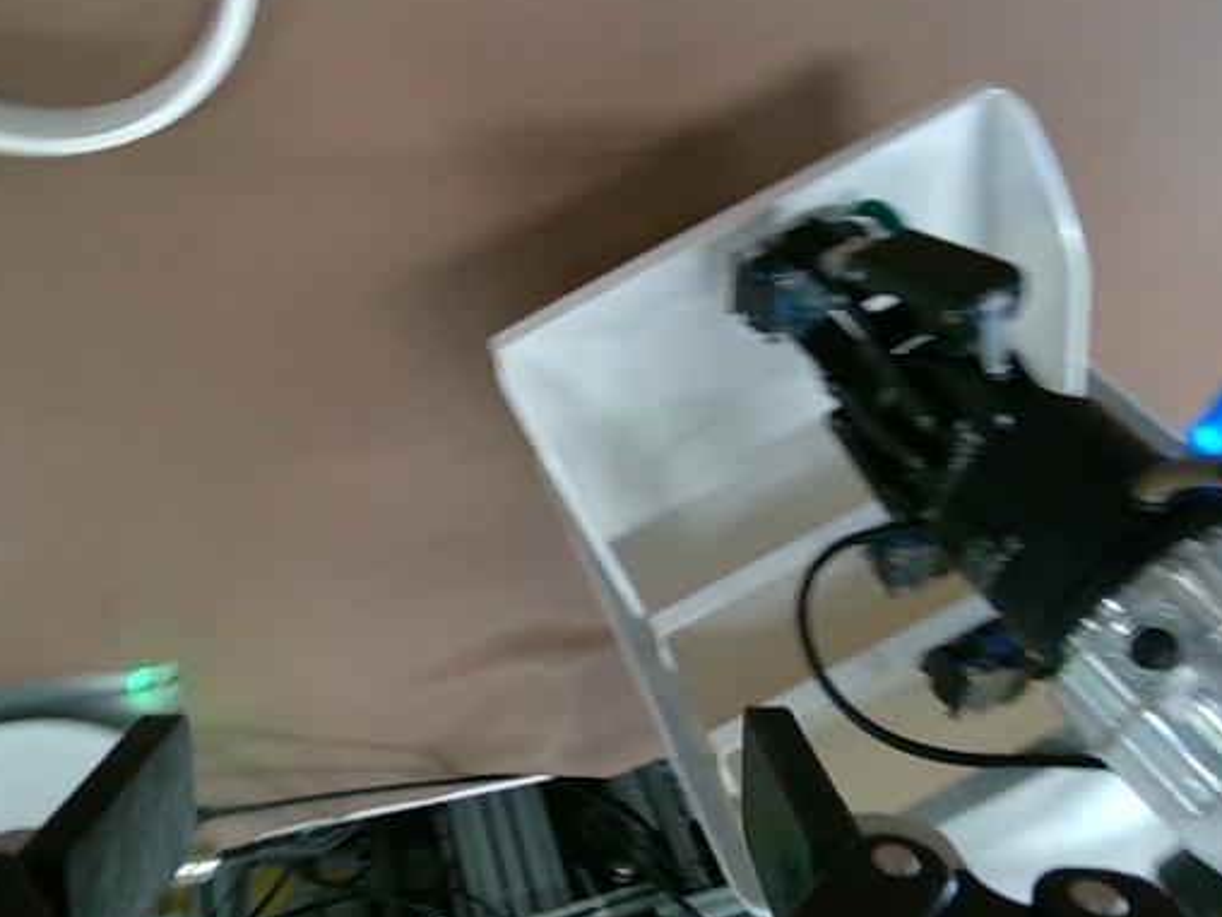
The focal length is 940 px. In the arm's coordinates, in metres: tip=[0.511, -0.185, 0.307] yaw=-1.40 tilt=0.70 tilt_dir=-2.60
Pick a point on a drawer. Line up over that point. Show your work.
Drawer: pixel (595, 417)
Spot straight below the gripper: (282, 52)
Offset right in the image ≈ 0.114 m
Offset up in the image ≈ -0.173 m
Image right, in the arm's axes = (cos(yaw), sin(yaw)) = (cos(-1.40), sin(-1.40)) = (0.170, -0.985)
Image up, in the arm's axes = (-sin(yaw), cos(yaw)) = (0.985, 0.170)
Move = offset right * image right + offset up * image up = 0.114 * (0.170, -0.985) + (-0.173) * (0.985, 0.170) = (-0.151, -0.142) m
New position = tip + move = (0.511, -0.185) + (-0.151, -0.142) = (0.360, -0.327) m
Length of the move = sqrt((-0.151)^2 + (-0.142)^2) = 0.207 m
Already lined up (within 0.02 m)? 0.207 >= 0.02, so no
